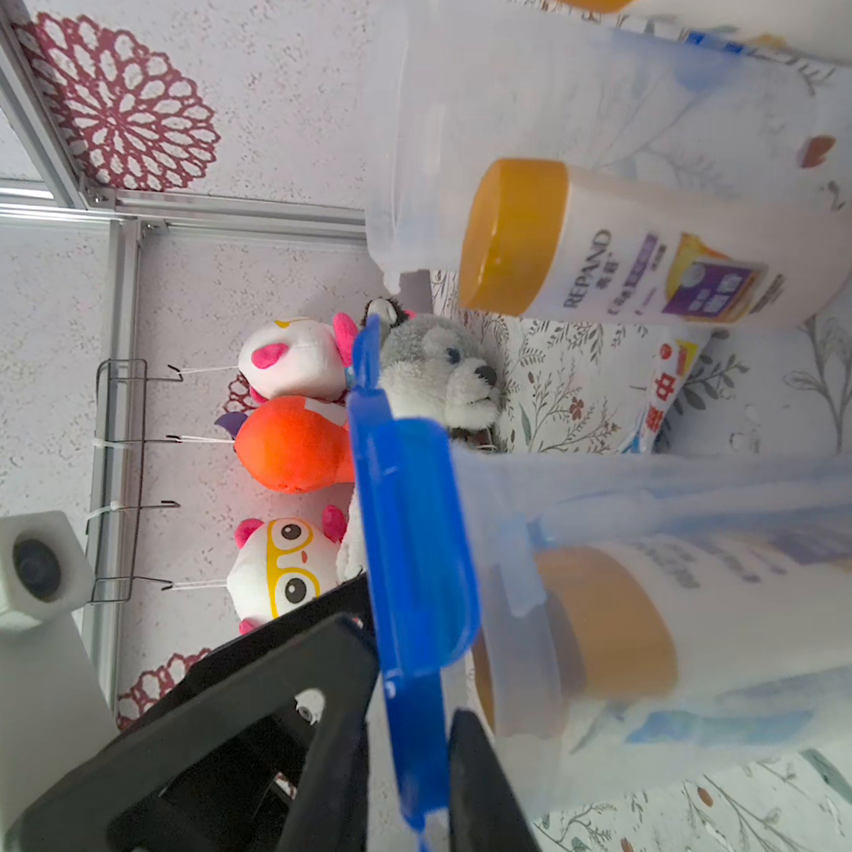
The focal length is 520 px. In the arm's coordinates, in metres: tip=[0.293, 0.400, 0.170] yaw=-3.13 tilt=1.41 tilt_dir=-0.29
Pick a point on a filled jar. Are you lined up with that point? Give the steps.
Filled jar: pixel (758, 605)
Spot straight below the gripper: (811, 695)
Error right in the image ≈ -0.004 m
Error up in the image ≈ 0.018 m
Image right, in the arm's axes = (cos(yaw), sin(yaw)) = (cos(-3.13), sin(-3.13)) = (-1.000, -0.012)
Image up, in the arm's axes = (-sin(yaw), cos(yaw)) = (0.012, -1.000)
Move = error right × image right + error up × image up = -0.004 × (-1.000, -0.012) + 0.018 × (0.012, -1.000) = (0.004, -0.018) m
New position = tip + move = (0.293, 0.400) + (0.004, -0.018) = (0.297, 0.382) m
Distance to move = √(0.004² + (-0.018)²) = 0.018 m
Lined up (within 0.02 m)? 0.018 < 0.02, so yes
